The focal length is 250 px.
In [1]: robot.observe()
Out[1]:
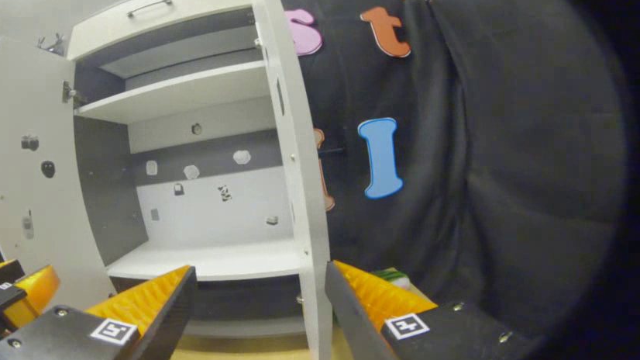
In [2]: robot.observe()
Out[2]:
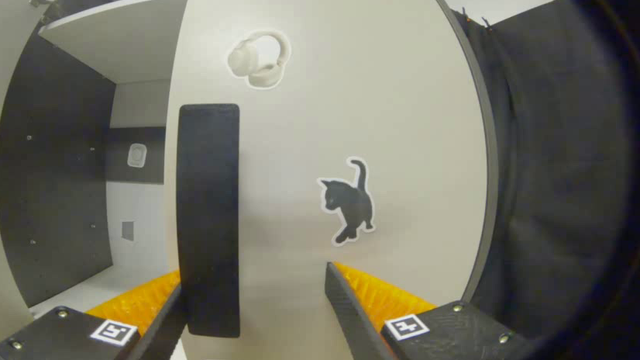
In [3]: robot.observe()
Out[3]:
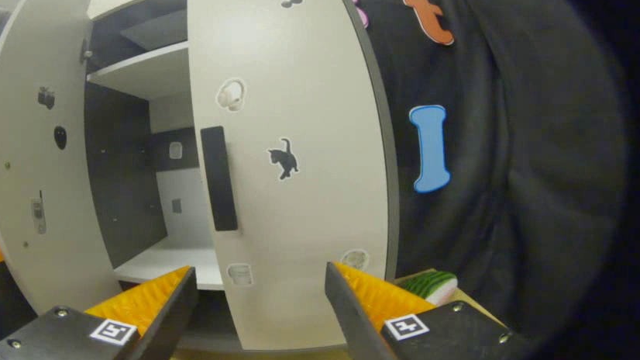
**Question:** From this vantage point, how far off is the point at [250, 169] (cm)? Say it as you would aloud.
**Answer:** Thirty-one centimetres

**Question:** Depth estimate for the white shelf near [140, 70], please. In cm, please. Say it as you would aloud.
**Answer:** Thirty-four centimetres

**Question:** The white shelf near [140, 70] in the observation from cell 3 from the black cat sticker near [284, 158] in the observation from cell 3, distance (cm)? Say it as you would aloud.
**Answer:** Thirty-six centimetres

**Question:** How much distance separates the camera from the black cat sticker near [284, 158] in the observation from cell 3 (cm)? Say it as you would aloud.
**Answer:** Thirty-two centimetres

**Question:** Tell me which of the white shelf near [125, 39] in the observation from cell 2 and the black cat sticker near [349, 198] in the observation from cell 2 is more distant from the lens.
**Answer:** The white shelf

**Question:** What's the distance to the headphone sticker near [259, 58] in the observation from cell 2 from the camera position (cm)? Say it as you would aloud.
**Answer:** Fourteen centimetres

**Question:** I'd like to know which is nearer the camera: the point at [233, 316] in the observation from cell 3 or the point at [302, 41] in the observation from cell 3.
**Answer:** The point at [302, 41] in the observation from cell 3

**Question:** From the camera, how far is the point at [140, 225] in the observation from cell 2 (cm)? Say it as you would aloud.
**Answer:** Thirty-six centimetres

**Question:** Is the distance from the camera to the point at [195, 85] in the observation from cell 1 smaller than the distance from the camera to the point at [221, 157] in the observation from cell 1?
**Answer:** Yes

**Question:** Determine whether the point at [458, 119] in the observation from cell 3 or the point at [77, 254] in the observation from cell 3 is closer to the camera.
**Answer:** The point at [77, 254] in the observation from cell 3

